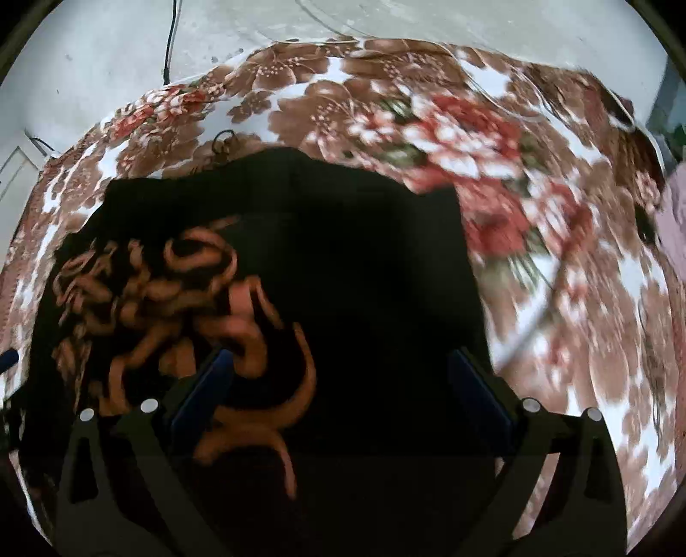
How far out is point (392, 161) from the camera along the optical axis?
28.5cm

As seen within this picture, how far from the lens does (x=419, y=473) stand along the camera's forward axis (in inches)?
4.98

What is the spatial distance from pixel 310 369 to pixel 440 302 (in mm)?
106

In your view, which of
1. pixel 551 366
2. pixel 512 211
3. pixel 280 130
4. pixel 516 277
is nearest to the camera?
pixel 551 366

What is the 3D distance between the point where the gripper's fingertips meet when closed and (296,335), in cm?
3.9

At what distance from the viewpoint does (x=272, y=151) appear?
23.7cm

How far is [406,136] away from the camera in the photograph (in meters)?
0.300

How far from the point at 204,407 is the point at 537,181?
399 millimetres

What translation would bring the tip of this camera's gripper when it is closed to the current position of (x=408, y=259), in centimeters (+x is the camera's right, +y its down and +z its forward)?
(5.0, -5.1, 7.2)

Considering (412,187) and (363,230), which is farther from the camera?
(412,187)

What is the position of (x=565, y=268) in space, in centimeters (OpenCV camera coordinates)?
(23.7, -1.0, 20.6)

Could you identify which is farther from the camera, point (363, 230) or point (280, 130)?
point (280, 130)

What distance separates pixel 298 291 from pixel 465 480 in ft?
0.566

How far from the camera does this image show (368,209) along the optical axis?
0.732ft

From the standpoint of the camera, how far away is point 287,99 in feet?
1.078

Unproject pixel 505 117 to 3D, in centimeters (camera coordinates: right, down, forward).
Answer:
(25.6, -25.3, 29.6)

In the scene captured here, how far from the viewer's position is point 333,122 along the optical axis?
0.310 metres

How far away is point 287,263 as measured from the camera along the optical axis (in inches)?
6.89

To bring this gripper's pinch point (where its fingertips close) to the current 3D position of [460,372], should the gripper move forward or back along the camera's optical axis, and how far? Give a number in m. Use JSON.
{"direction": "back", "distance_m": 0.031}

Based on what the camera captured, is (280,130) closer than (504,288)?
No

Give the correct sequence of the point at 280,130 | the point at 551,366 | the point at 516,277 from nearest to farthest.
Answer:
1. the point at 551,366
2. the point at 516,277
3. the point at 280,130

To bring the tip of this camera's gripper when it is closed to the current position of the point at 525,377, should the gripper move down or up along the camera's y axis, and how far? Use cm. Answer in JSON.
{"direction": "down", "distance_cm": 4.5}

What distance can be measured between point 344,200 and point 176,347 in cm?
17.9

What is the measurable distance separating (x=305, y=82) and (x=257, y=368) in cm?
41.6

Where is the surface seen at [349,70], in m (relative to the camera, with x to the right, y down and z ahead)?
(0.011, -0.338, 0.332)

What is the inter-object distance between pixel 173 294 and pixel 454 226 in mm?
230

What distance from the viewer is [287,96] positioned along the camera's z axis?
1.086 ft
